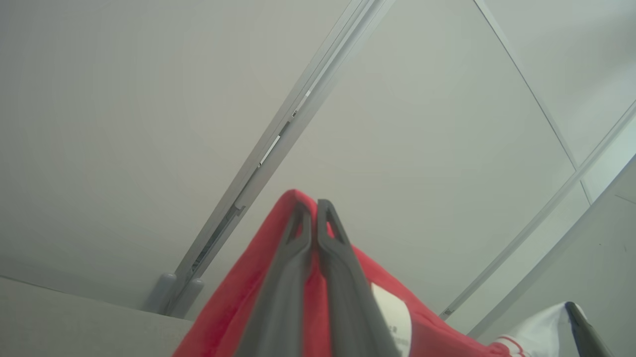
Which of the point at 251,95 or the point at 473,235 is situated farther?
the point at 473,235

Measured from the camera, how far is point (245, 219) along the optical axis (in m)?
0.635

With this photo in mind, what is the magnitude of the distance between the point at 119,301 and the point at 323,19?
0.828 metres

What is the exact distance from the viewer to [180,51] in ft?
1.450

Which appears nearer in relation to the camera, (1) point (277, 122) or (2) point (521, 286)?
(1) point (277, 122)

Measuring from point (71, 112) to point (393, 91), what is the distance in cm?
66.5

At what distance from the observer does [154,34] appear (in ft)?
1.378

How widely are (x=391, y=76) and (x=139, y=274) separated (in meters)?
0.785

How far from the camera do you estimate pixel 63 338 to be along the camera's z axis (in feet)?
0.908

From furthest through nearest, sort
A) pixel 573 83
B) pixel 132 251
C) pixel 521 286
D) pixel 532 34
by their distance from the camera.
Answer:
1. pixel 521 286
2. pixel 573 83
3. pixel 532 34
4. pixel 132 251

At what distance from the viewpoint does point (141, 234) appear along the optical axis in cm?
56.1

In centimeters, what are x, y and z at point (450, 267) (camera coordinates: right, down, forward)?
(52.4, 36.8, 95.9)

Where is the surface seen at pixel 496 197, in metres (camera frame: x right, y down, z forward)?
(0.644, 0.087, 0.874)

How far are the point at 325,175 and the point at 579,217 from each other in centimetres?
124.7

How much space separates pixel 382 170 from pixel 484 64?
395 mm

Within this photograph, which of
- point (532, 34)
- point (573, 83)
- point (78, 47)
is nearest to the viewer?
point (78, 47)

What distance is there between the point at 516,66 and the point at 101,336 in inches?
41.90

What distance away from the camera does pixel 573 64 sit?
29.01 inches

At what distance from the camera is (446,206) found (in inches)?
32.25

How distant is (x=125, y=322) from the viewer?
348 mm

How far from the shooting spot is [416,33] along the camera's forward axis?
56.4cm

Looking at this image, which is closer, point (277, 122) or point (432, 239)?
point (277, 122)

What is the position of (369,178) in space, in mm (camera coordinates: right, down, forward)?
(147, 14, 690)
